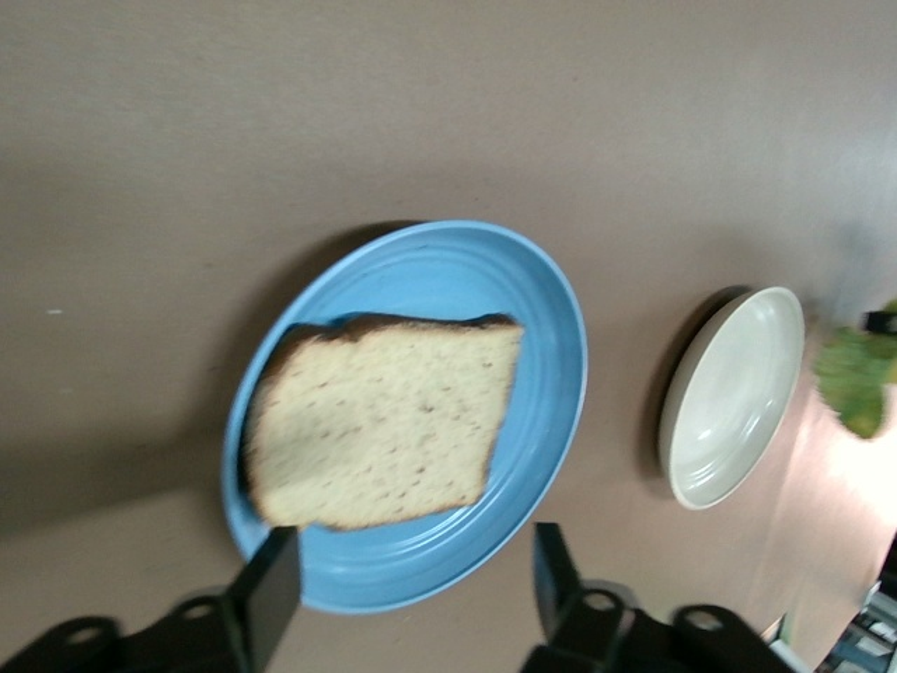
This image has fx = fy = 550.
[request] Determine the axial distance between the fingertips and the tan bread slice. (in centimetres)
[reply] about 8 cm
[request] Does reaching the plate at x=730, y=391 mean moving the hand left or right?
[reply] right
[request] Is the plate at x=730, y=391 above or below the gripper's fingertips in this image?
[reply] above
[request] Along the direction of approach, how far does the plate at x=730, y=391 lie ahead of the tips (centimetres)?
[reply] about 33 cm
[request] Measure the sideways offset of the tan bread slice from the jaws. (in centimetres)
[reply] left by 2 cm
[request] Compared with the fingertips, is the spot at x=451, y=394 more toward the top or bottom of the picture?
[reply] top
